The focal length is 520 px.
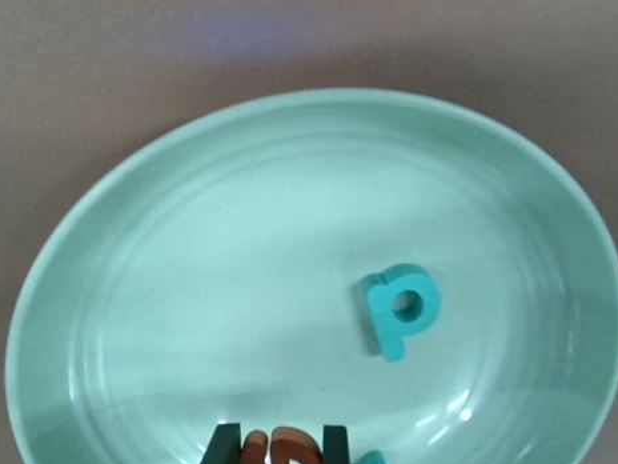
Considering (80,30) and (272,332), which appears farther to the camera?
(272,332)

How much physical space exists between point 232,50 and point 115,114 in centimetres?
3.8

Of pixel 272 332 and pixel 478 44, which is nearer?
pixel 478 44

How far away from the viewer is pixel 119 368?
0.558 feet

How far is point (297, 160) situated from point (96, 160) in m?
0.06

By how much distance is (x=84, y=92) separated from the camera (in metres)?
0.15

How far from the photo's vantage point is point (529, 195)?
0.16 metres

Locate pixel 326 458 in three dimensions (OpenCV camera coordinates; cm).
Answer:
(0.5, 6.0, 13.3)

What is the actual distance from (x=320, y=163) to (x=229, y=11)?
1.89 inches

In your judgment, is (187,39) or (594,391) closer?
(187,39)

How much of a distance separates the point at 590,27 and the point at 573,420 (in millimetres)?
135

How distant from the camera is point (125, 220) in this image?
0.15 m

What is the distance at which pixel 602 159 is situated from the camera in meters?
0.17

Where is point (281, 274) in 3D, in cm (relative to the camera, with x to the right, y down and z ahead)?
(-0.9, 1.4, 16.8)

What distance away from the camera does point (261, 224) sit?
161 millimetres

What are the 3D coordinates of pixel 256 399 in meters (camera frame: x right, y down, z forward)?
(-0.019, 0.061, 0.184)

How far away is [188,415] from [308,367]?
0.05 meters

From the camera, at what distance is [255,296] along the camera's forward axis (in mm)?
170

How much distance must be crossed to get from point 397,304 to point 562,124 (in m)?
0.08

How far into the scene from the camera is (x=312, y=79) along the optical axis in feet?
0.50

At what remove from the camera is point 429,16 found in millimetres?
151
